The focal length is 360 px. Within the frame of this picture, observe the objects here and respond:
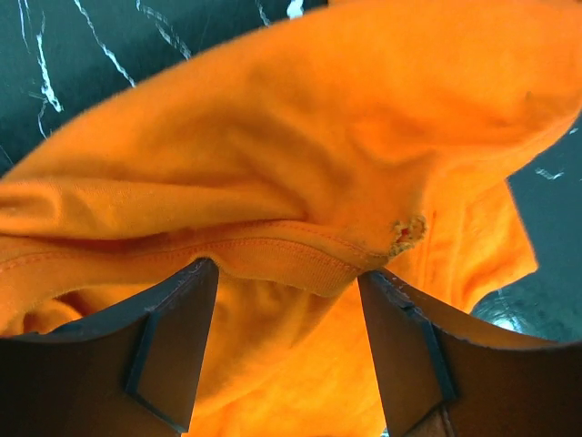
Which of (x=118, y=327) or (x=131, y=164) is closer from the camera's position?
(x=118, y=327)

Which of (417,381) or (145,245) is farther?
(145,245)

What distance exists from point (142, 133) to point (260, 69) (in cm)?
4.6

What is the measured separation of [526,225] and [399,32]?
117 millimetres

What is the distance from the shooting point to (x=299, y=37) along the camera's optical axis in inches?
4.48

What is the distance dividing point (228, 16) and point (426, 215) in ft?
0.354

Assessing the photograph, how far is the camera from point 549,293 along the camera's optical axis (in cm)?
18.1

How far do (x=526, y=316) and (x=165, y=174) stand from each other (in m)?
0.189

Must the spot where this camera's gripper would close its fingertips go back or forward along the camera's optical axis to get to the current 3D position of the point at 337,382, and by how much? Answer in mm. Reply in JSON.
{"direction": "forward", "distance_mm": 28}

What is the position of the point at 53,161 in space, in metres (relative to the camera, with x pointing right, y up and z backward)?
(-0.085, 0.021, -0.125)

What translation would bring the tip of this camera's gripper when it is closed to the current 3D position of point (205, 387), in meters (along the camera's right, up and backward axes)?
(-0.037, -0.053, -0.006)

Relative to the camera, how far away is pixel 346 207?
13.3 centimetres

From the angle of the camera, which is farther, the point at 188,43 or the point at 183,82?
the point at 188,43

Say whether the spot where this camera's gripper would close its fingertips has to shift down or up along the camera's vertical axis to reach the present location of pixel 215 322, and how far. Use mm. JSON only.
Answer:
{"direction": "down", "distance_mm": 27}

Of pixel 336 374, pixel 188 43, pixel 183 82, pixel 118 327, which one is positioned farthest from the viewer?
pixel 336 374

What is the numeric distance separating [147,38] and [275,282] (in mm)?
110

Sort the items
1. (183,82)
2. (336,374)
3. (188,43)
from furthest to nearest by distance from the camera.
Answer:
(336,374) > (188,43) > (183,82)

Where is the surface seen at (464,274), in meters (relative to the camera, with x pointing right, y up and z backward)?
(0.081, -0.025, -0.166)

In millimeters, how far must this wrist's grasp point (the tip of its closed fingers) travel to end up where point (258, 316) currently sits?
26

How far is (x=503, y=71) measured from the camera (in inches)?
4.67

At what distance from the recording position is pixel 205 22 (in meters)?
0.139

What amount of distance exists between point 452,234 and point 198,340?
10.9 centimetres

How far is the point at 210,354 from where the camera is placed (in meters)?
0.159

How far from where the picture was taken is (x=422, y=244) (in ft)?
0.479

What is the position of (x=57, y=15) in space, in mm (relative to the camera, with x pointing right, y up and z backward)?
(-89, 79, -134)

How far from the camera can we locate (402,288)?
0.357 feet

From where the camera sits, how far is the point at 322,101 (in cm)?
12.3
